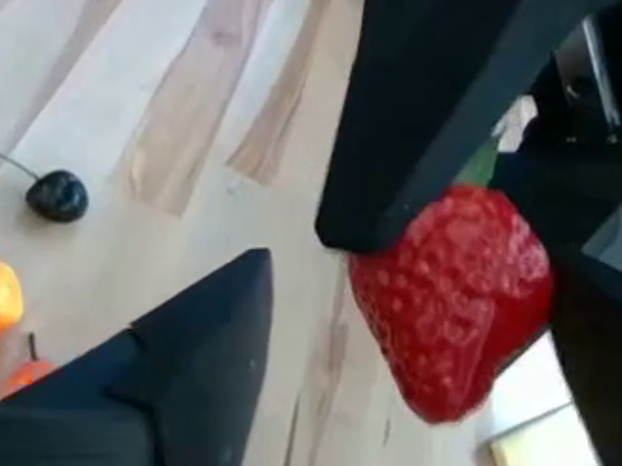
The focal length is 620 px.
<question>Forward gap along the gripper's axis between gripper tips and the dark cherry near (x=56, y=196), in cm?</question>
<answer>15.9 centimeters or so.</answer>
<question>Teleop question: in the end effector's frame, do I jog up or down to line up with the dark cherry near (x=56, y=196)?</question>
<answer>It's down in the gripper's frame.</answer>
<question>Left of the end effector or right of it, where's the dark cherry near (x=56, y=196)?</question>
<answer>Easy: left.</answer>
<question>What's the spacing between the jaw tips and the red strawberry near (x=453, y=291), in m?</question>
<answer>Something like 0.025 meters.</answer>
